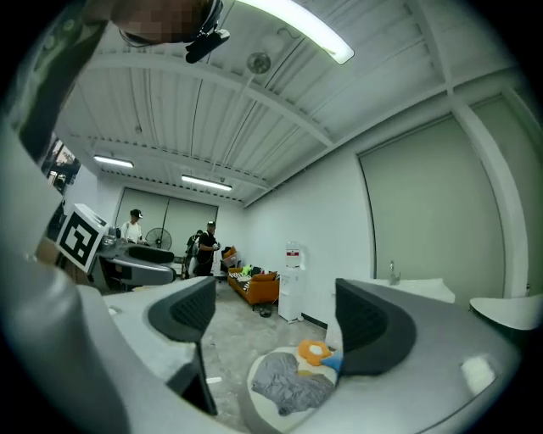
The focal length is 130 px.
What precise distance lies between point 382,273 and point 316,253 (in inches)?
37.15

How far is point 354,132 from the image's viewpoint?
1381 millimetres

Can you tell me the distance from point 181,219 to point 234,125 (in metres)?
3.32

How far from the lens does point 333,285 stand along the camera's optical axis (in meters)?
1.51

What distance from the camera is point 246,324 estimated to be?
4.991 feet

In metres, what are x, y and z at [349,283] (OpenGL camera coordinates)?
(0.048, -0.041, -0.068)

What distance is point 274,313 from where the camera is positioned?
1.93 m

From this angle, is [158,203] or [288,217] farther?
[158,203]

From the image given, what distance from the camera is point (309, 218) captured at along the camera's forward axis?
2.12 metres

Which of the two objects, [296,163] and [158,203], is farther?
[158,203]

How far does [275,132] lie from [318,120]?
0.64 meters

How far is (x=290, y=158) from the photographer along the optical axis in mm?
2292

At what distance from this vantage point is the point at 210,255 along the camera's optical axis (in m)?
2.39

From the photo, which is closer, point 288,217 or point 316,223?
point 316,223

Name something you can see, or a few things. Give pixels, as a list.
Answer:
- shorts [293, 382]

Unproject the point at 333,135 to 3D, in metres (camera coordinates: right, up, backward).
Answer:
(0.913, 1.222, -1.617)

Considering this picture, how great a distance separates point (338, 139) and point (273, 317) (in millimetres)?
2898

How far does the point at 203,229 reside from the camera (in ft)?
12.56
